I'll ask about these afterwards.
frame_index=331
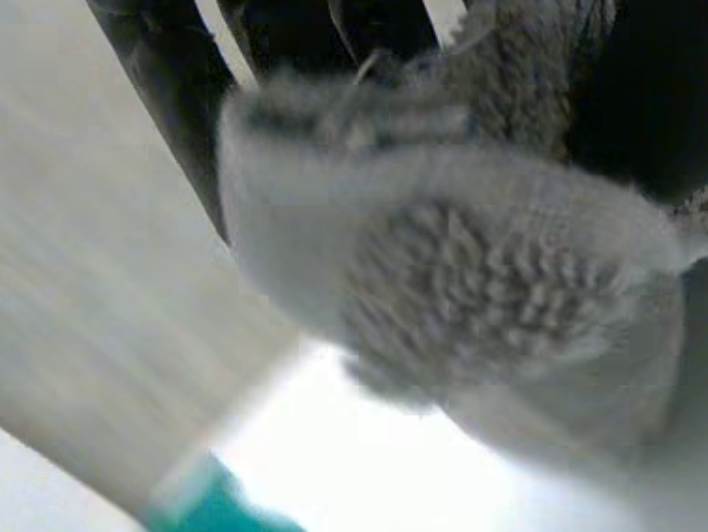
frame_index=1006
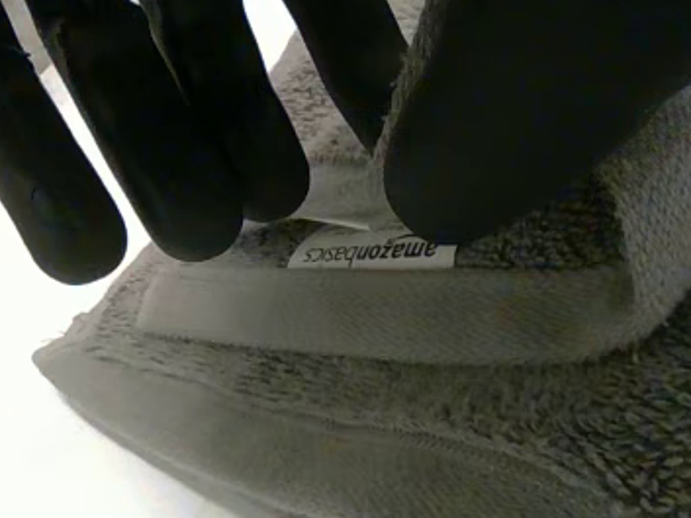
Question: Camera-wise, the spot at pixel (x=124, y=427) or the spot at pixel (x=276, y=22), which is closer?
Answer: the spot at pixel (x=124, y=427)

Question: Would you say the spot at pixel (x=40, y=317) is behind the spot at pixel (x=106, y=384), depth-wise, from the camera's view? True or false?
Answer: true

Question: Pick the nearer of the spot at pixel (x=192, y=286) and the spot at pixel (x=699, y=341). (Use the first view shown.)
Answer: the spot at pixel (x=699, y=341)

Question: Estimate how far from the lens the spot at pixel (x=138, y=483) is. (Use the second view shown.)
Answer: 189 millimetres

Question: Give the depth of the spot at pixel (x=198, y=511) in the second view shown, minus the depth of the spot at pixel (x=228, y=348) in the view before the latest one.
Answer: -481 millimetres

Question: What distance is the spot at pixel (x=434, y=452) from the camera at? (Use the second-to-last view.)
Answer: 375 millimetres

